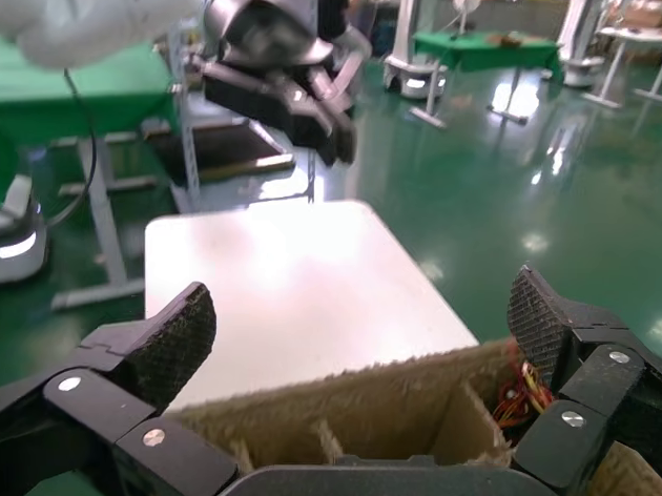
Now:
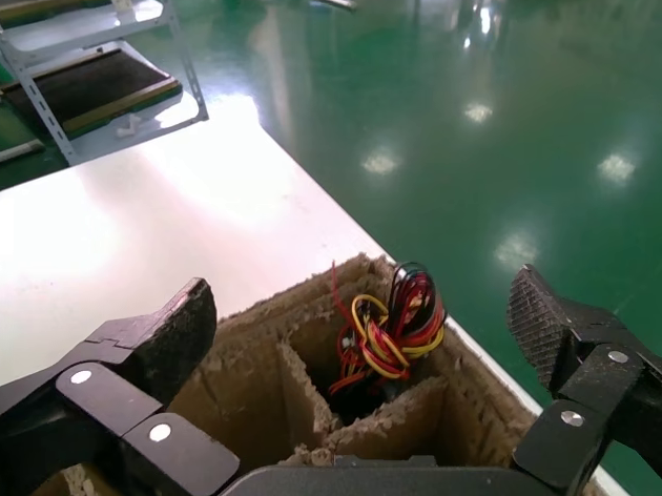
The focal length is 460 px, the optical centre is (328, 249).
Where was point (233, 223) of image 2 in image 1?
[354, 290]
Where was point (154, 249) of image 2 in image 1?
[285, 296]
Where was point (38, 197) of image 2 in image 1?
[188, 229]
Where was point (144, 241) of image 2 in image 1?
[276, 287]
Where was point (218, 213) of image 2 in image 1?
[341, 279]
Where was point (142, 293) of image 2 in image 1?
[273, 330]
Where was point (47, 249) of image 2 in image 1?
[194, 274]
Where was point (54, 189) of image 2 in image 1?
[202, 226]
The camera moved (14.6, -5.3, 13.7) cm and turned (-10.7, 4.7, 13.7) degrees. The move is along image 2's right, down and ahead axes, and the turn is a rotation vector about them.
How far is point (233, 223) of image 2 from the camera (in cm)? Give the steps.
In image 1: (354, 290)
Lens distortion: small
Corrected for the turn = (354, 290) rotated by (10.7, -4.7, -13.7) degrees = (315, 202)
Parallax in x = 315 - 233 = 82 px
Pixels from centre = 315 - 328 = -13 px
Depth = (focal length * move right - pixels from centre * move ahead) / parallax = (460 * 14.6 - (-13) * 13.7) / 82 = (6716 - (-178.1)) / 82 = 6894.1 / 82 = 84.1 cm
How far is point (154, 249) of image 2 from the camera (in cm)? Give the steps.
In image 1: (285, 296)
Lens distortion: small
Corrected for the turn = (285, 296) rotated by (10.7, -4.7, -13.7) degrees = (249, 224)
Parallax in x = 249 - 154 = 95 px
Pixels from centre = 249 - 328 = -79 px
Depth = (focal length * move right - pixels from centre * move ahead) / parallax = (460 * 14.6 - (-79) * 13.7) / 95 = (6716 - (-1082.3)) / 95 = 7798.3 / 95 = 82.1 cm
